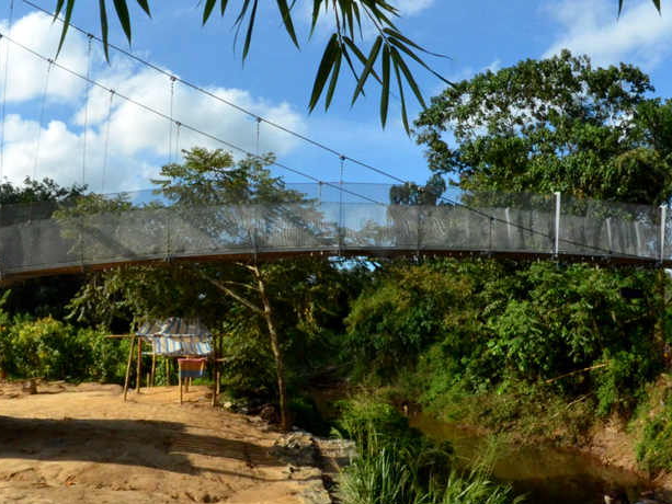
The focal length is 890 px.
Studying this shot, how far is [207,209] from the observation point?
1170 cm

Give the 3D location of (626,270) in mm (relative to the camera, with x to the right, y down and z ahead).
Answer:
(6688, 420, 21386)

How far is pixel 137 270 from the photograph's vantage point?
52.3 ft

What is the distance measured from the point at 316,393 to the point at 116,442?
17079 mm

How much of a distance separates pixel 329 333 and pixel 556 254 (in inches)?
690

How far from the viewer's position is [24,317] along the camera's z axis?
28.6 metres

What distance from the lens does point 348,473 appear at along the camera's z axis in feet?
34.5

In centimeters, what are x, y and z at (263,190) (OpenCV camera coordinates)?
(-127, -107, 1532)

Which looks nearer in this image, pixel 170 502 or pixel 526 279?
pixel 170 502

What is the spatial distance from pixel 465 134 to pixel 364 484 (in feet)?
52.1

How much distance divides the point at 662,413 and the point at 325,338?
32.0 feet

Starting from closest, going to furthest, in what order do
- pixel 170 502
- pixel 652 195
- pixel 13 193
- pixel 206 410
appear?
pixel 170 502 → pixel 206 410 → pixel 652 195 → pixel 13 193

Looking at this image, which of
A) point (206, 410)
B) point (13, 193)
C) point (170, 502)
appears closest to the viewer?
point (170, 502)

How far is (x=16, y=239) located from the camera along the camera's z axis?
1186cm

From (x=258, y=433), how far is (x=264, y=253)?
16.6 ft

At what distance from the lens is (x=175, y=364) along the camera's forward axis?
21971mm

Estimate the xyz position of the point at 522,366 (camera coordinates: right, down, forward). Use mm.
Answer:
(4414, 2746, 21833)

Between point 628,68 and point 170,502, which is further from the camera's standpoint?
point 628,68

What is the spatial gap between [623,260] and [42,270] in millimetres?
7947

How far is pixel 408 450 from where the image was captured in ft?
37.9

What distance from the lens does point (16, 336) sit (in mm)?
23210

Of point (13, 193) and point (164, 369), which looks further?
point (13, 193)

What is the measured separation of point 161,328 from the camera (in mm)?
18657
